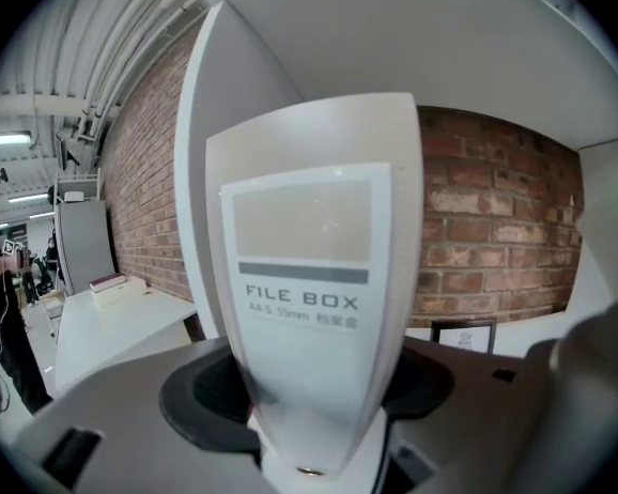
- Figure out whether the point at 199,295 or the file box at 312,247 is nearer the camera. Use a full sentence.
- Of the file box at 312,247 and the point at 199,295, the one in front from the camera's view is the file box at 312,247.
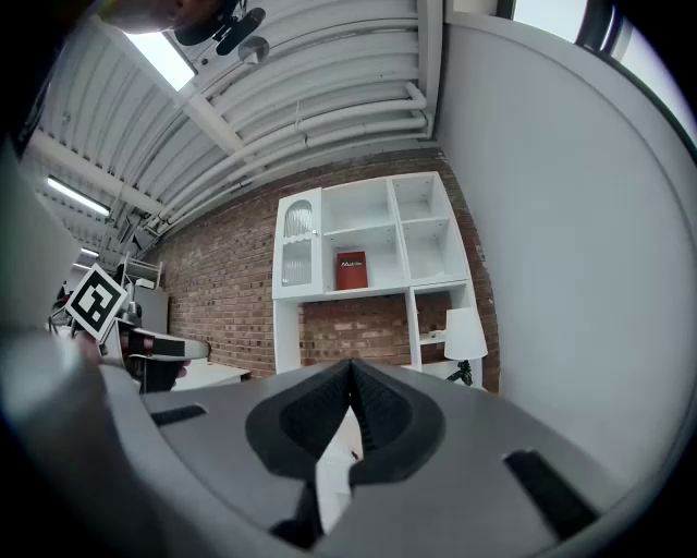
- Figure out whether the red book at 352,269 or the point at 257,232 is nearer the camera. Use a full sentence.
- Of the point at 257,232 and the red book at 352,269, the one in front from the camera's view is the red book at 352,269.
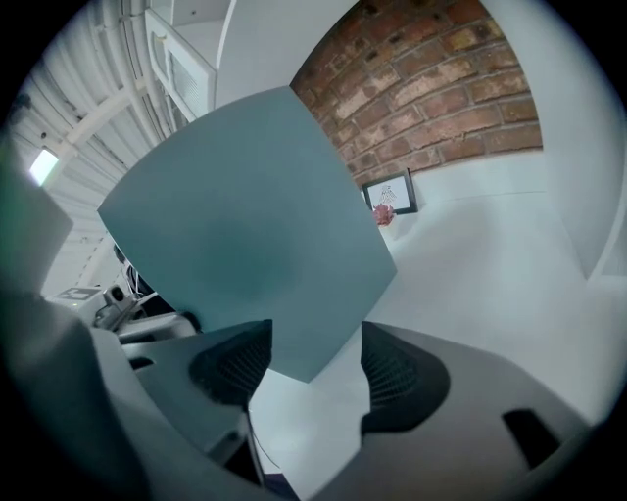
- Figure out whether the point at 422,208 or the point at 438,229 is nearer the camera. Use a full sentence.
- Of the point at 438,229 and the point at 422,208, the one in front from the camera's view is the point at 438,229.
